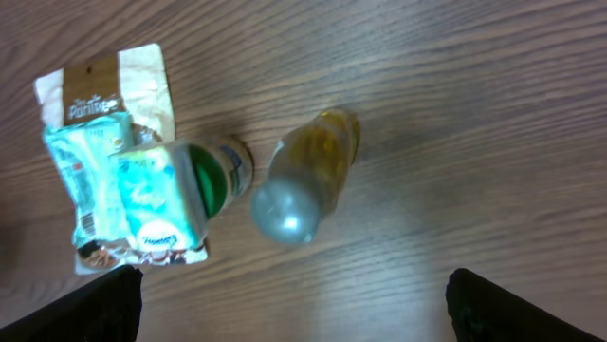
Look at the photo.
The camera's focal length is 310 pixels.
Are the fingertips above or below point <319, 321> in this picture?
above

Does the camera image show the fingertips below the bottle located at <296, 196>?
yes

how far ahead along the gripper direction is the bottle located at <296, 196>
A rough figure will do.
0.04 m

